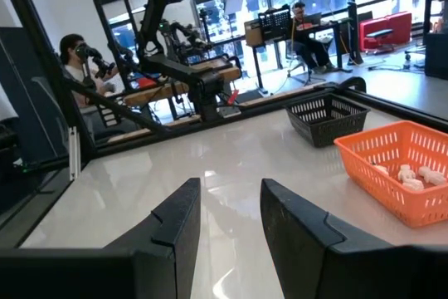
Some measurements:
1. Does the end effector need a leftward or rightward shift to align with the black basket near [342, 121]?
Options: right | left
right
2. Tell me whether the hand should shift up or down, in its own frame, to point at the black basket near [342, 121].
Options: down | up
down
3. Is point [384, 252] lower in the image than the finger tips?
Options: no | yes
yes
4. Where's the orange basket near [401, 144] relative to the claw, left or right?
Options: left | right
right
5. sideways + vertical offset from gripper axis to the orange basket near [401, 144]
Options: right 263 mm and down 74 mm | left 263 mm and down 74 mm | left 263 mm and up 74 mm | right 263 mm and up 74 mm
right 263 mm and down 74 mm
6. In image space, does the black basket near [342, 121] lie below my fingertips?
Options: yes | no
no
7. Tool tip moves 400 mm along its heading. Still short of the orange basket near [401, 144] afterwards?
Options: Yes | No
No
